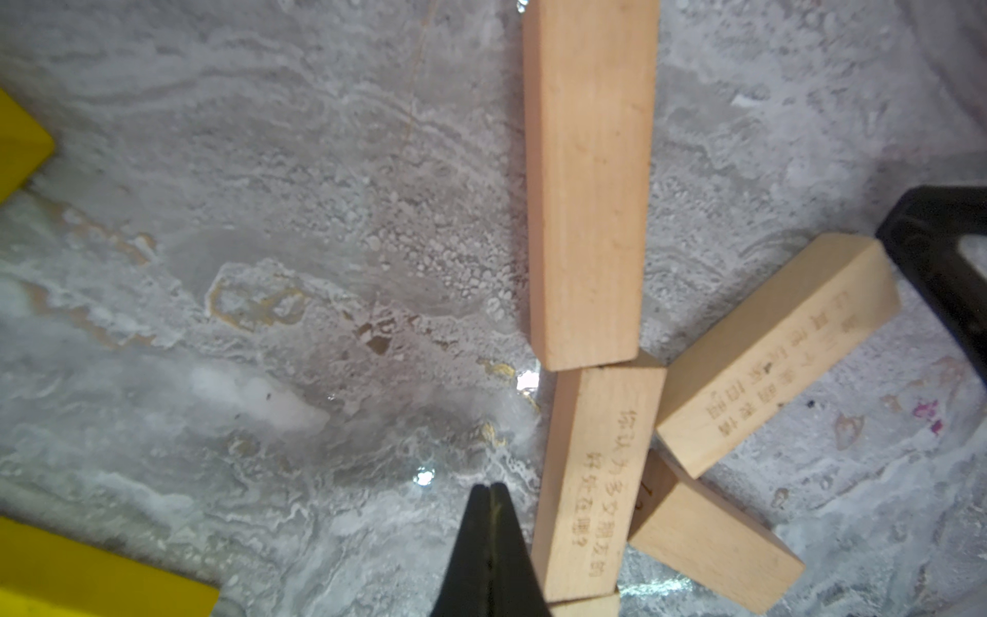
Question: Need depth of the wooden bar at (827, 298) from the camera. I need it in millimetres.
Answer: I'd say 93 mm.

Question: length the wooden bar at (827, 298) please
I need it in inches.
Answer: It measures roughly 2.9 in.

